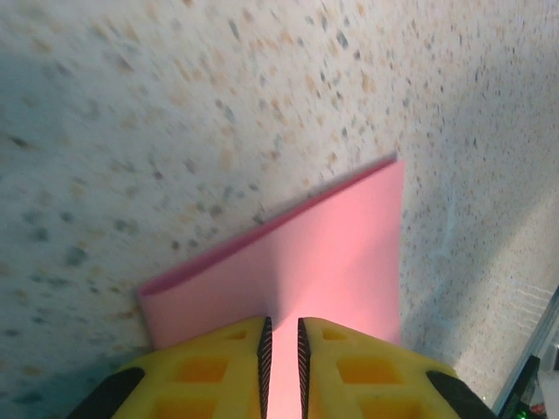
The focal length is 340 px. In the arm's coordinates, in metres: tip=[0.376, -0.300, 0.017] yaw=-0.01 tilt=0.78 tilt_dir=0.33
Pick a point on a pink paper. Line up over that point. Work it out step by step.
Pink paper: pixel (323, 261)
Where the gripper would land: (270, 325)
Gap right in the picture ≈ 0.021 m
Gap up in the picture ≈ 0.014 m
Picture right, in the arm's axes = (cos(yaw), sin(yaw)) = (cos(-0.01), sin(-0.01)) = (1.000, -0.010)
Picture up, in the arm's axes = (-sin(yaw), cos(yaw)) = (0.010, 1.000)
Move = gap right × picture right + gap up × picture up = 0.021 × (1.000, -0.010) + 0.014 × (0.010, 1.000) = (0.021, 0.014) m
Goal = tip + move = (0.376, -0.300) + (0.021, 0.014) = (0.397, -0.286) m
Distance to move = √(0.021² + 0.014²) = 0.025 m
Lined up to begin with (within 0.02 m)? 0.025 ≥ 0.02, so no
